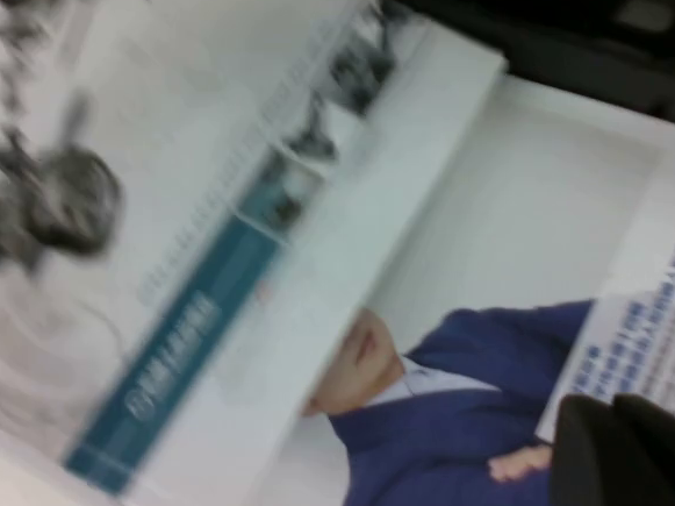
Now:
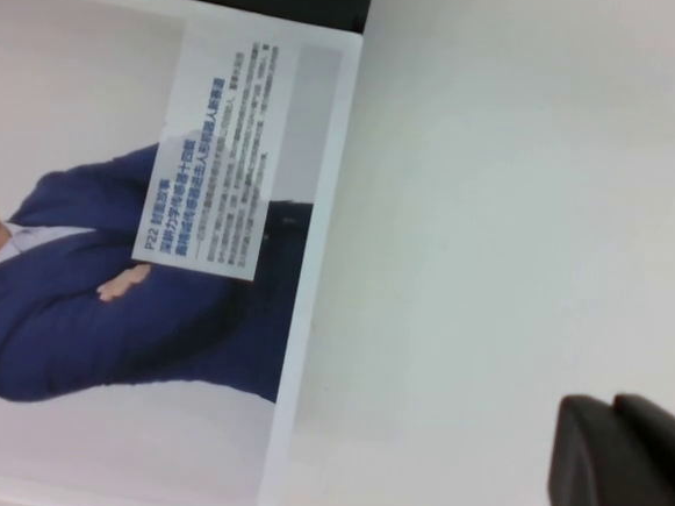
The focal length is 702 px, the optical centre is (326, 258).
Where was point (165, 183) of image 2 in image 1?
[595, 351]
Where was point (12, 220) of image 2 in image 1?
[409, 355]
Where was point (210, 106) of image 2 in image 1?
[673, 263]
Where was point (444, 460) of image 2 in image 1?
out of view
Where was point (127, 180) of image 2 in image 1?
[547, 337]
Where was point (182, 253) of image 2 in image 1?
hidden
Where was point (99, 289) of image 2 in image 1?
[491, 462]
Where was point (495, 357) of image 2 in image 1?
out of view
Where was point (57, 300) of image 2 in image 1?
[442, 463]
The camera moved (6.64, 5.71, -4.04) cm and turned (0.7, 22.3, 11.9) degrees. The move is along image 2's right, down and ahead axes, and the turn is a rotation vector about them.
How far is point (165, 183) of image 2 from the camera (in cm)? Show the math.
Match in image 1: (595, 351)
Lens distortion: small
Without the rotation = (595, 351) rotated by (-0.7, -22.3, -11.9) degrees = (325, 327)
Disparity in x = 325 - 165 = 160 px
Pixels from centre = 325 - 326 = -1 px
Depth = (focal length · move right - pixels from centre · move ahead) / disparity = (702 · 6.64 - (-1) · (-4.04)) / 160 = (4661.28 - 4.04) / 160 = 4657.24 / 160 = 29.1 cm
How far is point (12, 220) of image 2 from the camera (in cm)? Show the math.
Match in image 1: (409, 355)
Lens distortion: small
Without the rotation = (409, 355) rotated by (-0.7, -22.3, -11.9) degrees = (153, 376)
Disparity in y = 376 - 220 = 156 px
Pixels from centre = 376 - 258 = 118 px
Depth = (focal length · move down - pixels from centre · move ahead) / disparity = (702 · 5.71 - 118 · (-4.04)) / 156 = (4008.42 - (-476.72)) / 156 = 4485.14 / 156 = 28.8 cm
